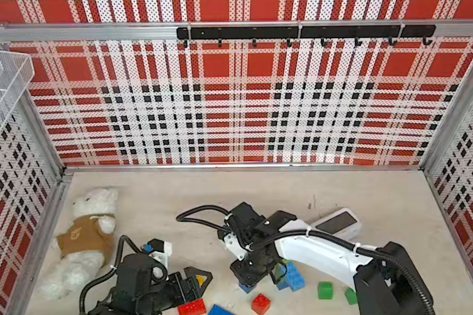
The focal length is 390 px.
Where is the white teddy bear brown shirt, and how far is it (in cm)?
(83, 250), 93.4 cm
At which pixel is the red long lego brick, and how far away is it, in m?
(189, 310), 0.913 m
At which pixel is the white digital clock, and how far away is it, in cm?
(347, 226), 102.5 cm
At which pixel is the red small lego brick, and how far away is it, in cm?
(260, 304), 90.2 cm
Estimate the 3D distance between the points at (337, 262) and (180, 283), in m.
0.328
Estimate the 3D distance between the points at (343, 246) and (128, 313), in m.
0.390
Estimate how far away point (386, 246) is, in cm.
57.1
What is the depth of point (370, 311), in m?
0.543
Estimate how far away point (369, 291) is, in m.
0.525
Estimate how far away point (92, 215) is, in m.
1.000
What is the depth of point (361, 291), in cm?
53.5
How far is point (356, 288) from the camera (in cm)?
55.0
